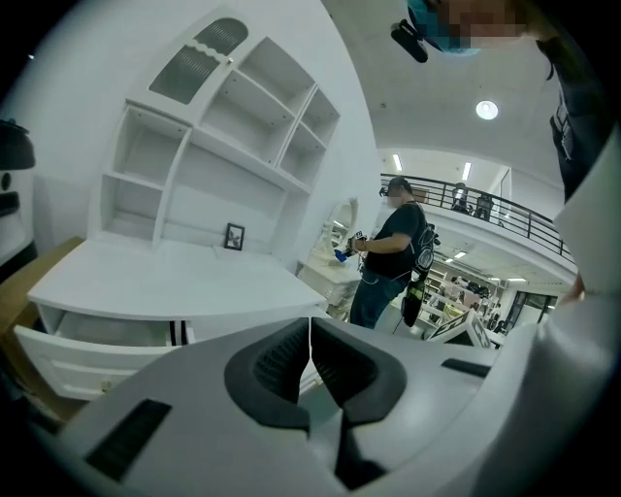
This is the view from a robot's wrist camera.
The depth at the point at column 245, row 314 is 16.0 in.
The point at column 216, row 295 lies at a distance from the point at column 245, row 314 of about 4.6 in.
The point at column 310, row 277 lies at roughly 53.1 in from the camera.
Checking the point at column 314, row 167 against the point at column 216, row 295, the one with less depth is the point at column 216, row 295.
Of the two, the point at column 437, row 190 and the point at column 207, row 167, the one nearest the camera is the point at column 207, row 167.
The depth of the point at column 406, row 279 is 42.6 in.
The vector from the point at column 314, row 167 to the point at column 406, row 279 has a length of 44.2 in.
